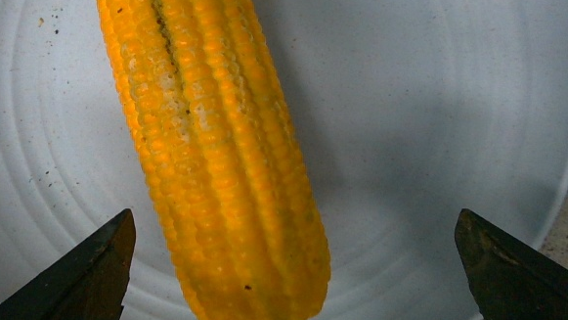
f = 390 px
Does the corn @ column 199, row 88 appear on the left or right relative to the tool tip?
Going by the photo, left.
up or down, end-effector frame, gripper line to the corn @ column 199, row 88, how far
Around 1 inch up, I think.
